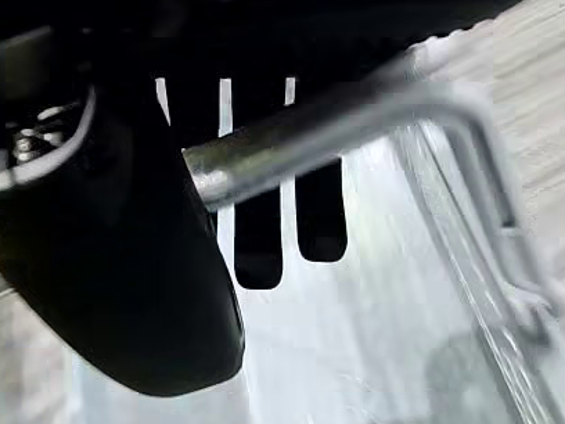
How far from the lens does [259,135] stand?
9.7 cm

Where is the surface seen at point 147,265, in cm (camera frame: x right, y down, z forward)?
(-2.3, 0.9, 6.7)

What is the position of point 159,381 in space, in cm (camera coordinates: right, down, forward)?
(-2.7, 3.8, 9.1)

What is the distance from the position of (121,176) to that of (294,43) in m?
0.033

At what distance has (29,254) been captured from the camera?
0.189 ft

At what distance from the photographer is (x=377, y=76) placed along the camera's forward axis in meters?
0.091

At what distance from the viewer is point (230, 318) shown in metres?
0.091

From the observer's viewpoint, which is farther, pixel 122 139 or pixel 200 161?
pixel 200 161

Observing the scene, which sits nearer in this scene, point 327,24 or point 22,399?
point 327,24

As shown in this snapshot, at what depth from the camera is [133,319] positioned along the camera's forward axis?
7.4 centimetres

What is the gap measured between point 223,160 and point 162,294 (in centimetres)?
3.5

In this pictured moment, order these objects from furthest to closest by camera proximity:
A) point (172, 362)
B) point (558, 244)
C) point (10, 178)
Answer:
point (558, 244), point (172, 362), point (10, 178)

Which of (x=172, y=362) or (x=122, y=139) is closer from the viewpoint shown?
(x=122, y=139)

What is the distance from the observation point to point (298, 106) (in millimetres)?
97

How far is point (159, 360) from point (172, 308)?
17mm

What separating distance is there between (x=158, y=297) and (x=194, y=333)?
15mm

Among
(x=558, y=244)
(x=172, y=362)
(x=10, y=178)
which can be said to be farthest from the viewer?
(x=558, y=244)

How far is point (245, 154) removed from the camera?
9.6cm

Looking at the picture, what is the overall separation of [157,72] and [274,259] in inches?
2.75

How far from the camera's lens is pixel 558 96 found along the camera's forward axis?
999 mm

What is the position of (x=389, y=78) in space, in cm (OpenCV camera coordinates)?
(2.2, -2.8, 9.2)

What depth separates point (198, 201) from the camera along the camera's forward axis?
7.3 cm

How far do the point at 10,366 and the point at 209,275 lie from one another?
100.9 cm
